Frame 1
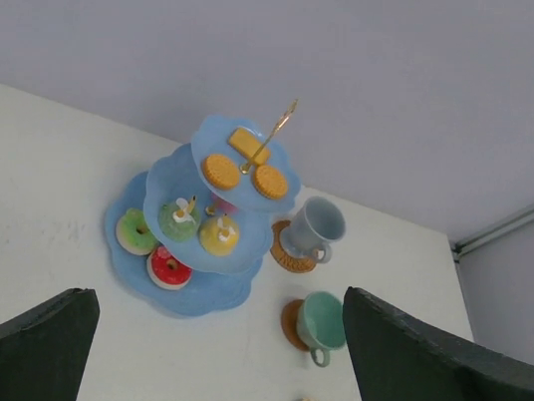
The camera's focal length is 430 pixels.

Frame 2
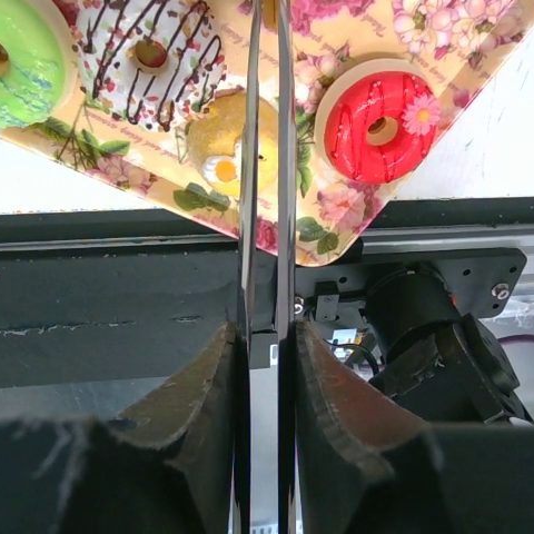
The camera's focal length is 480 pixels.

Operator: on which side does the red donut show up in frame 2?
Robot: right
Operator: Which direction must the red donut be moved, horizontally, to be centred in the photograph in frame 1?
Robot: right
